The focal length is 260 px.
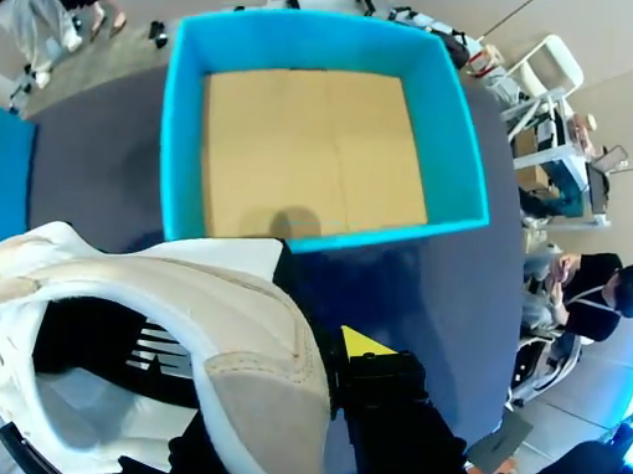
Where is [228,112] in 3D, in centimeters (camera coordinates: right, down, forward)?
(-13.4, -18.9, 35.0)

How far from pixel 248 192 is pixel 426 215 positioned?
0.956 feet

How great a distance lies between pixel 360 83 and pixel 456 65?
166.1 centimetres

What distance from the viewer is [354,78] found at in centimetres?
39.4

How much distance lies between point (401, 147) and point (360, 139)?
7.7 centimetres

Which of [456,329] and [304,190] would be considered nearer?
[304,190]

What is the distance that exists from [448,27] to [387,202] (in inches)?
82.50

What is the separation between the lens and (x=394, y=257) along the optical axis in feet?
1.35

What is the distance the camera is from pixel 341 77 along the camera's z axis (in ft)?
1.28

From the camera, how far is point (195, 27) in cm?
22.5

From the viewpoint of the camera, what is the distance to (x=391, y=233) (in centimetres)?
25.7

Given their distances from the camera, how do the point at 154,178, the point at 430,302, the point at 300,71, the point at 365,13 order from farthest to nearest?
the point at 365,13, the point at 430,302, the point at 300,71, the point at 154,178

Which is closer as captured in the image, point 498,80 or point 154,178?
point 154,178

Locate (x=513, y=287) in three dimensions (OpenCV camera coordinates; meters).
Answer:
(0.463, 0.121, 0.481)

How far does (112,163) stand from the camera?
0.32 metres

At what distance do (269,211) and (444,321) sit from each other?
1.221 ft

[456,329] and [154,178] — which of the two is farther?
[456,329]

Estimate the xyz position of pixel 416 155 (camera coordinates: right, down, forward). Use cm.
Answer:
(17.5, -14.2, 41.8)

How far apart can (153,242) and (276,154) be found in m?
0.23

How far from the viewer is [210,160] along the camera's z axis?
0.34 meters

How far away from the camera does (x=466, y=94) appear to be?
0.46m

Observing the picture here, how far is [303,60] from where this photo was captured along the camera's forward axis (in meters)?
0.35

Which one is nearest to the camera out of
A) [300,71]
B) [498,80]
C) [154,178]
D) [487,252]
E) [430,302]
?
[154,178]
